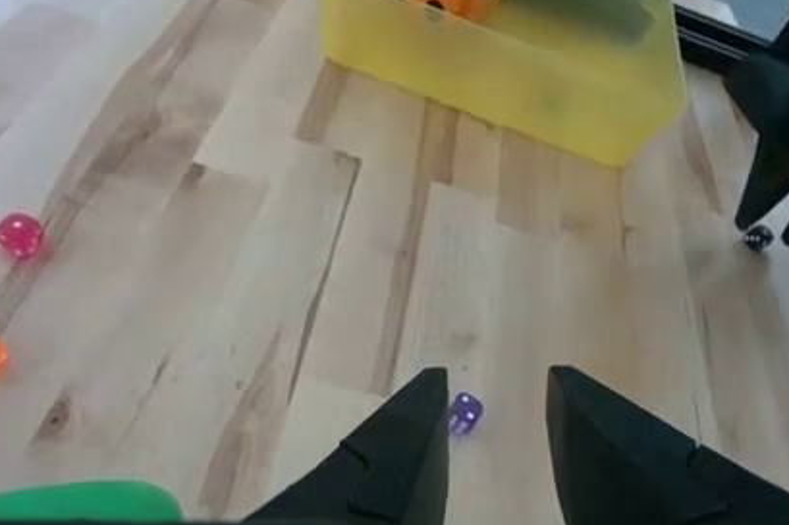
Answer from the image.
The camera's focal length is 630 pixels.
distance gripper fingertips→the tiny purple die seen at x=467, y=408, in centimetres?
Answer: 17.9 centimetres.
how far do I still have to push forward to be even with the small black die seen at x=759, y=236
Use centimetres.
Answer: 33.7 centimetres.
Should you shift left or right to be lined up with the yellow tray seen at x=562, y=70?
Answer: Right.
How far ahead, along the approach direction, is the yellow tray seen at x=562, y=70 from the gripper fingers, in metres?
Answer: 0.328 metres.
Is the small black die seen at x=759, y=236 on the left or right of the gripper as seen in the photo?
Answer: Right.
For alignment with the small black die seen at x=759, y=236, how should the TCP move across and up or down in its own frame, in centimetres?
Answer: Right by 21.5 centimetres, then down by 6.8 centimetres.
